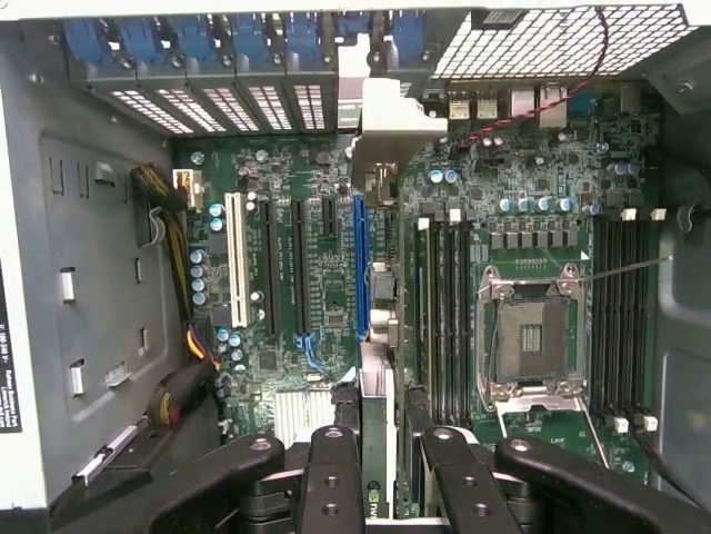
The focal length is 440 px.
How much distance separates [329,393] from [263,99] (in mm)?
193

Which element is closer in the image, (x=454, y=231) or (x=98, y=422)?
(x=98, y=422)

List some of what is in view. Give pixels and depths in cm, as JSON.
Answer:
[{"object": "processor socket", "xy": [533, 335], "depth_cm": 30.3}, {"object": "motherboard", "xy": [323, 223], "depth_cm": 28.4}, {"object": "gpu", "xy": [378, 413], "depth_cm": 13.2}]

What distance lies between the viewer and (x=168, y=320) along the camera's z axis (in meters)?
0.271

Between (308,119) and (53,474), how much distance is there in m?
0.206

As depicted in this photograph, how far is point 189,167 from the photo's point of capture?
0.938 feet

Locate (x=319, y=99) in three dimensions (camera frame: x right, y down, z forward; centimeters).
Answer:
(-1.7, -8.5, 21.5)

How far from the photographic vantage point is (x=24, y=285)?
0.487ft

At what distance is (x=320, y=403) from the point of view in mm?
298

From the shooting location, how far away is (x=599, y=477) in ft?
0.287

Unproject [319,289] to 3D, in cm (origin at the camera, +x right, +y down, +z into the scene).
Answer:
(-2.4, 1.2, 29.6)

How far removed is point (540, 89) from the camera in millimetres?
261

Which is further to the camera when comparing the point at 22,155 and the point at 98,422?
the point at 98,422

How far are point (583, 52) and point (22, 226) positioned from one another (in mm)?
257

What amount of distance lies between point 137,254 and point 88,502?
0.120 m

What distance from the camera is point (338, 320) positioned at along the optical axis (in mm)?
297

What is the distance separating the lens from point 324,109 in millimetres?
234

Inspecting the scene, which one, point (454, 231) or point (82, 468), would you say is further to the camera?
point (454, 231)
